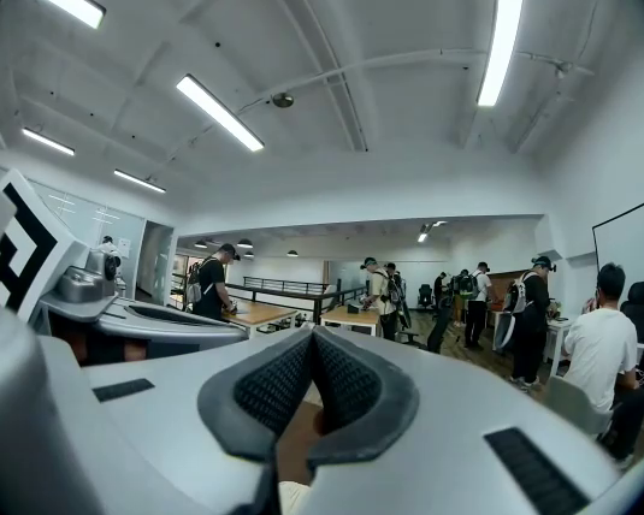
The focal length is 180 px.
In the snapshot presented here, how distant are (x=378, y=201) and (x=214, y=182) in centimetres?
396.7

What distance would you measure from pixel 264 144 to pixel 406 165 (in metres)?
2.086

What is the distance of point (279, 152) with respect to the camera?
118.01 inches

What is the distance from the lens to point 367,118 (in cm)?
201.8

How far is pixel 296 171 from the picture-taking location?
10.117 feet

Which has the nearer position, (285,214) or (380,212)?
(380,212)

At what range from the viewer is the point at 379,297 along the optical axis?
2.654 metres

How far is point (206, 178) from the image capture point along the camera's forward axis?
12.490ft

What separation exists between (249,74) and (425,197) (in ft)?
9.328

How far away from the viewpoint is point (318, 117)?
2.177 m

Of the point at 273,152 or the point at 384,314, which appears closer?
the point at 384,314

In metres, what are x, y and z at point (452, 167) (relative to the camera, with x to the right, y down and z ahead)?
(1.944, -1.272, 2.154)

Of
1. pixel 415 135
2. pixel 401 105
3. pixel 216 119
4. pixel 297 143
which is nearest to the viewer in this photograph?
pixel 216 119

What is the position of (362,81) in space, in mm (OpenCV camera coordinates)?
(487, -1965, 1464)

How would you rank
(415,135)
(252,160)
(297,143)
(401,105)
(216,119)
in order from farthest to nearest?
(252,160)
(297,143)
(415,135)
(401,105)
(216,119)

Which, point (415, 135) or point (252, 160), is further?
point (252, 160)

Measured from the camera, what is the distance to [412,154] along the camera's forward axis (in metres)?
2.388

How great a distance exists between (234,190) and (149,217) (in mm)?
2447

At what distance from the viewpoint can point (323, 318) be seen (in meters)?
2.531

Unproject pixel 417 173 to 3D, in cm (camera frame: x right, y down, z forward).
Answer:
(143.3, -121.5, 235.0)

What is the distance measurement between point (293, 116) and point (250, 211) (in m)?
1.945

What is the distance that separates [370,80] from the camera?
145.9 cm

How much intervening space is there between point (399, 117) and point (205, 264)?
3.149 metres
